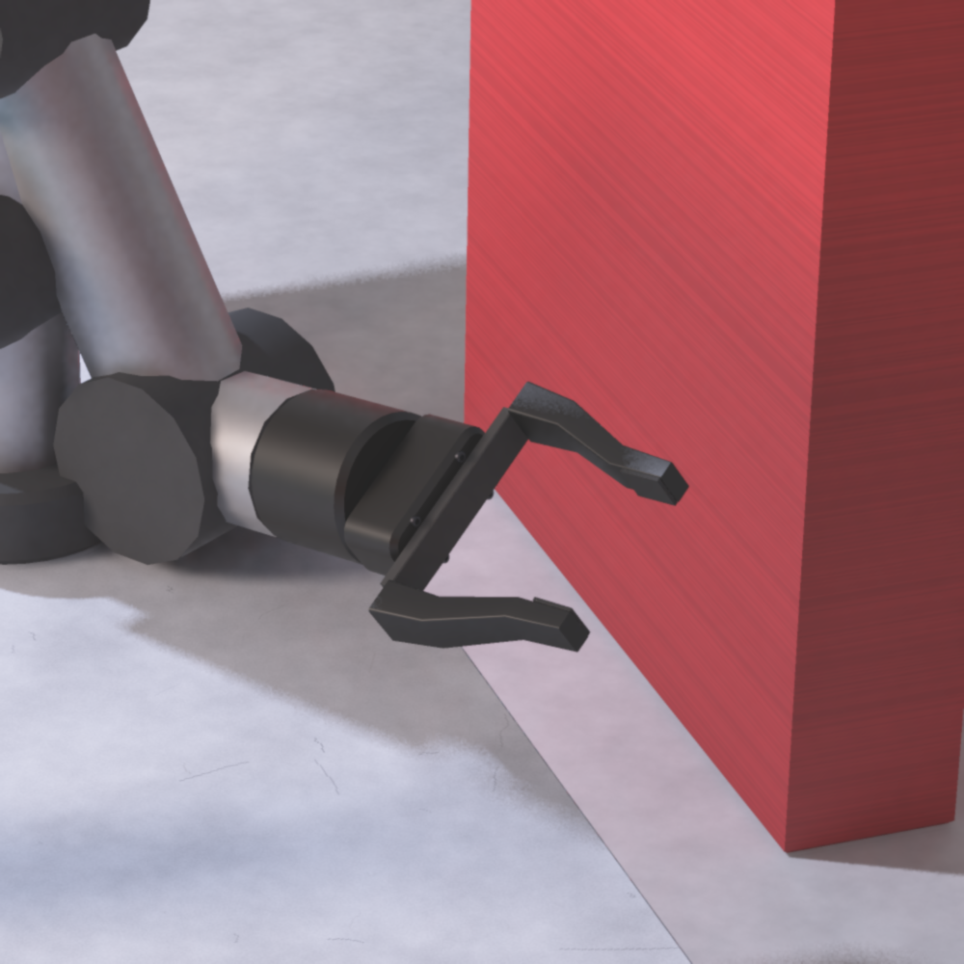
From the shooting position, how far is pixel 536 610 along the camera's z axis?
1.593 m

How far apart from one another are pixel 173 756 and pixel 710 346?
1.266 metres

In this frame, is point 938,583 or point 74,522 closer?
point 74,522

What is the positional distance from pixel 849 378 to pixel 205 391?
40.34 inches

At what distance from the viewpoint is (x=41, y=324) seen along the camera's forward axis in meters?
1.747

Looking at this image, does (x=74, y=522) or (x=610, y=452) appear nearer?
(x=610, y=452)

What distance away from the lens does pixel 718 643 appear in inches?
114.55

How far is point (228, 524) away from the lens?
1.756 m

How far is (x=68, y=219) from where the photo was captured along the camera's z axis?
170.5 cm

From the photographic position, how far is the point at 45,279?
1.721m

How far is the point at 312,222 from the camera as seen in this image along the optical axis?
384.4 centimetres

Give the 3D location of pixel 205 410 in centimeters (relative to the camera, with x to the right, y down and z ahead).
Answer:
(-11.8, -3.1, 172.6)

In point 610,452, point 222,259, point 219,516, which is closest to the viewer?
point 610,452

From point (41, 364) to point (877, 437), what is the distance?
106.7 centimetres

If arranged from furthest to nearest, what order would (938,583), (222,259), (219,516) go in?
(222,259) > (938,583) > (219,516)

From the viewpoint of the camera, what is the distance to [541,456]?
126.73 inches

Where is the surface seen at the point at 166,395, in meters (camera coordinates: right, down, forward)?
(-0.135, -0.037, 1.721)

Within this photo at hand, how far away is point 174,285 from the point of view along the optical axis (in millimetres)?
1723

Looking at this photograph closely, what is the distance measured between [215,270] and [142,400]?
6.653 ft

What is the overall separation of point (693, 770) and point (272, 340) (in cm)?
123.5

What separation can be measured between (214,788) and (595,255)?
1.474 m

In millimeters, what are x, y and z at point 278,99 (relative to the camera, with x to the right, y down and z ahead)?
(-208, -390, 4125)
